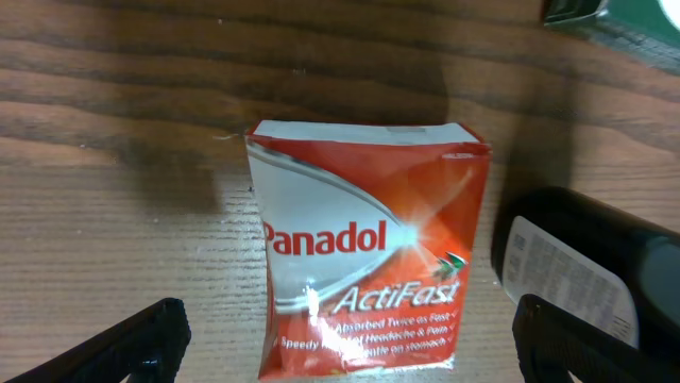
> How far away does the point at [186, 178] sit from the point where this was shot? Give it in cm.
That's 12.3 cm.
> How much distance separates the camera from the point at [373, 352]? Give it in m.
Its depth is about 0.109 m.
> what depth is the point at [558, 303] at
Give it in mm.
That's 111 mm.
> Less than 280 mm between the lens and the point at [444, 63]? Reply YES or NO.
YES
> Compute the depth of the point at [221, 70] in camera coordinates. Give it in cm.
Somewhere near 11.3 cm.
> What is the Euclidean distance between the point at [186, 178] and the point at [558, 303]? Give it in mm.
They're about 133 mm apart.
